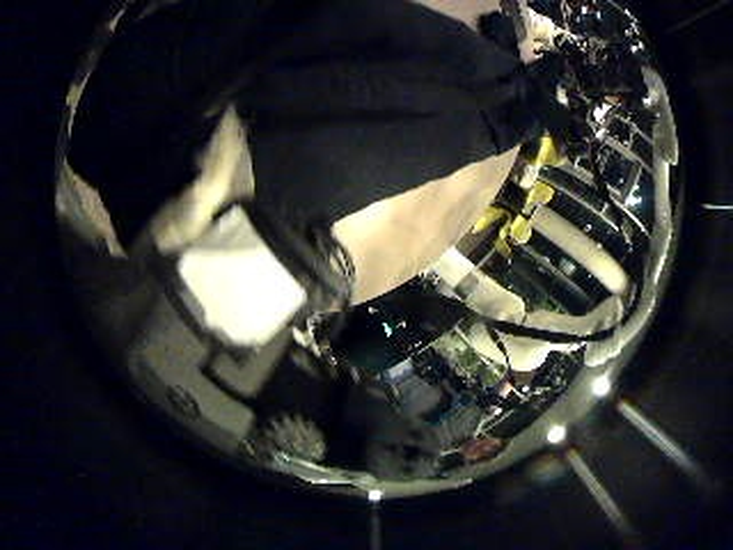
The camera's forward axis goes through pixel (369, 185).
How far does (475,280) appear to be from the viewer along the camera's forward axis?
0.371 meters

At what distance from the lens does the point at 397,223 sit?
23.7cm

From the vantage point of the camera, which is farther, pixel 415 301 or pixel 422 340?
pixel 415 301

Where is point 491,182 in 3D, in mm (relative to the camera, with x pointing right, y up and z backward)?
(283, 8, -350)

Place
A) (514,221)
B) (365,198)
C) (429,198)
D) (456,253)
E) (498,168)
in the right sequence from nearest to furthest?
(365,198) → (429,198) → (498,168) → (456,253) → (514,221)

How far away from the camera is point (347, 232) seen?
0.653 feet

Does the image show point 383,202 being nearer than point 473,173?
Yes

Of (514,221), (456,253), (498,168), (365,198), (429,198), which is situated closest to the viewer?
(365,198)

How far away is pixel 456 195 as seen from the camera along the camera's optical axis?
0.290 m

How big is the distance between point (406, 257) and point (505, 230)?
2.860 metres

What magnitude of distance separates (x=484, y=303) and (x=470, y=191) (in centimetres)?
30.3

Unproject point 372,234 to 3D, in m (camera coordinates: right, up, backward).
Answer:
(0.004, -0.065, -0.223)

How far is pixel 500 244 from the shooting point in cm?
208.4

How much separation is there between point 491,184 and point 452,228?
14.6cm

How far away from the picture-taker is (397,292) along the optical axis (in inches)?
19.99

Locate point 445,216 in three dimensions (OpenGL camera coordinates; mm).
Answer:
(140, -57, -300)

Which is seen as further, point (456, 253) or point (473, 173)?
point (456, 253)

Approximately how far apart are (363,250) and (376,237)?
0.027 meters

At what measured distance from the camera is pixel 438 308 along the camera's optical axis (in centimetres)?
45.3

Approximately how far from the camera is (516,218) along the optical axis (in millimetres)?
2637

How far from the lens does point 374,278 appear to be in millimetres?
279

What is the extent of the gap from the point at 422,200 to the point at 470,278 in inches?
12.80

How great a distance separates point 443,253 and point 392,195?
27.6 cm
